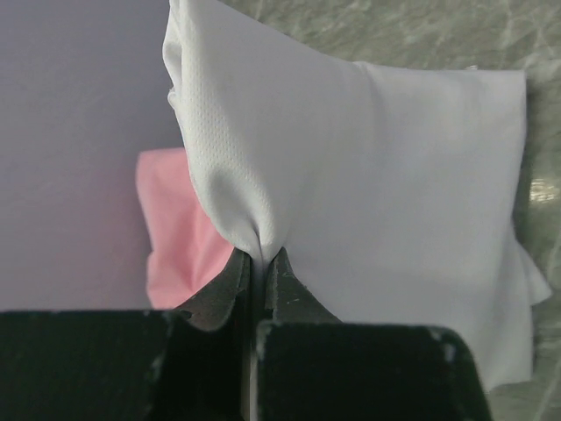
pixel (529, 403) depth ... 8.7 inches
measured depth of pixel (318, 135) ... 6.0 inches
pixel (247, 398) depth ... 3.0 inches
point-to-point distance pixel (312, 131)–pixel (318, 135) ... 0.2 inches
